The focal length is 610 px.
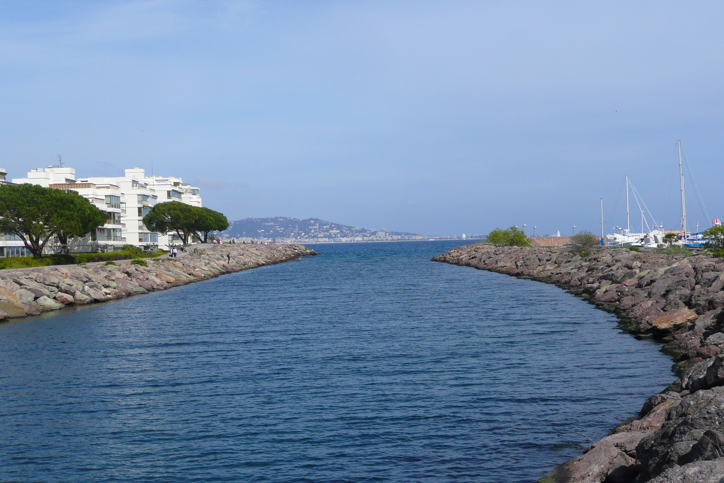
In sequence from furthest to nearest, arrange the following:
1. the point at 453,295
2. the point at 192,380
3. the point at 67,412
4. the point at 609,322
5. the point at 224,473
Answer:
the point at 453,295
the point at 609,322
the point at 192,380
the point at 67,412
the point at 224,473

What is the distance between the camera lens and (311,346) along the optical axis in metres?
24.7

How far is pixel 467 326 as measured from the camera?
97.0ft

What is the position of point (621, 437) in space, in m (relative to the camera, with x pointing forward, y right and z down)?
(11.62, 4.92, 3.71)

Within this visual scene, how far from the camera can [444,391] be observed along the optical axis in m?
17.4

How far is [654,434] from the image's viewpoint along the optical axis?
34.1 feet

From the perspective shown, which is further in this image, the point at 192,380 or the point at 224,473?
the point at 192,380

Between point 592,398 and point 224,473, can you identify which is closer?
point 224,473

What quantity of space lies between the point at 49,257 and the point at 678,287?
188ft

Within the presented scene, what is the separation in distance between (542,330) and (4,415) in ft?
69.0

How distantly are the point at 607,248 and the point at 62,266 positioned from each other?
59.1 metres

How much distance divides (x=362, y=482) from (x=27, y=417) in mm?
9732

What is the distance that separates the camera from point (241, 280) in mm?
66438

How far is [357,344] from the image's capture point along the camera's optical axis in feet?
82.6

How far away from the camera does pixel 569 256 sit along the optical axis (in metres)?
65.8

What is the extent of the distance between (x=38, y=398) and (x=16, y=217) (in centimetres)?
4962

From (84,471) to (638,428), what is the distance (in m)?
11.2

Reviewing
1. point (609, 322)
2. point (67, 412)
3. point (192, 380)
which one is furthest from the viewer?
point (609, 322)

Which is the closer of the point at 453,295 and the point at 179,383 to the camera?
the point at 179,383

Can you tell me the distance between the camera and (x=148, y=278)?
56.2 m

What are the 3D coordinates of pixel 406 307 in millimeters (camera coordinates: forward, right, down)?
(38781, 2785, 4142)

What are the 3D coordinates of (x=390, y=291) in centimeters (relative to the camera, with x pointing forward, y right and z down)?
(5019, 235, 410)

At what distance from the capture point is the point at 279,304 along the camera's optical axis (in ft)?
135
